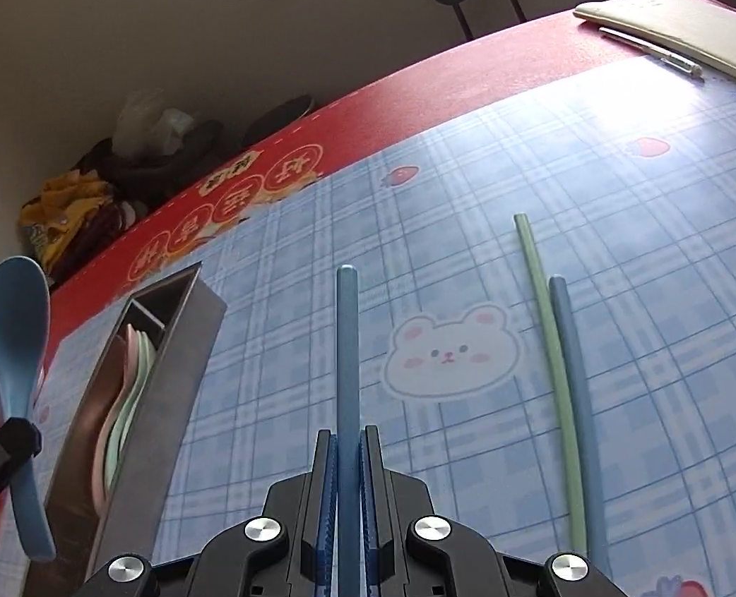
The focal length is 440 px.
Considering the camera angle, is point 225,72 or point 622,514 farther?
point 225,72

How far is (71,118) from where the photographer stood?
107.3 centimetres

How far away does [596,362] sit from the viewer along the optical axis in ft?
0.526

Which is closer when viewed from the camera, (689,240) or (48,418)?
(689,240)

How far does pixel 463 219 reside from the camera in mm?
256

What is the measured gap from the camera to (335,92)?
115.7cm

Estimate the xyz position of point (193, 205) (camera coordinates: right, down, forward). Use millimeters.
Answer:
(-222, -123, 524)

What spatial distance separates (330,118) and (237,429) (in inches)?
15.17

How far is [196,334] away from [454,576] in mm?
257

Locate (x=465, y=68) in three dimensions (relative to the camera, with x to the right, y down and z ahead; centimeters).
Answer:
(10.6, -24.8, 41.5)

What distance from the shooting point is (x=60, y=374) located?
0.426 metres

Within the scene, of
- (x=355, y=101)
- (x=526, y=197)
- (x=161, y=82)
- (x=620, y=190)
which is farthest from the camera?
(x=161, y=82)

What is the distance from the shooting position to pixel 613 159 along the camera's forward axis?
23.0 centimetres

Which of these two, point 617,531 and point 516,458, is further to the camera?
point 516,458

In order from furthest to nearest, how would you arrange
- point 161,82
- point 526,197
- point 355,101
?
point 161,82 > point 355,101 > point 526,197

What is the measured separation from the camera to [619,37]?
323 millimetres

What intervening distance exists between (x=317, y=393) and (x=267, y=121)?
1081 millimetres

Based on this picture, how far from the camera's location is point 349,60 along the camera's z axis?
43.19 inches

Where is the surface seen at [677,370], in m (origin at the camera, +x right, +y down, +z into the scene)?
(0.123, 0.025, 0.139)

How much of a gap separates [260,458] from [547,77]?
374 mm

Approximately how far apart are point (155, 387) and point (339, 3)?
1.140 meters

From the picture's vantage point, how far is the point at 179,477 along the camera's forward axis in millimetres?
226

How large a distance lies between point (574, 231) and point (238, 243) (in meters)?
0.281
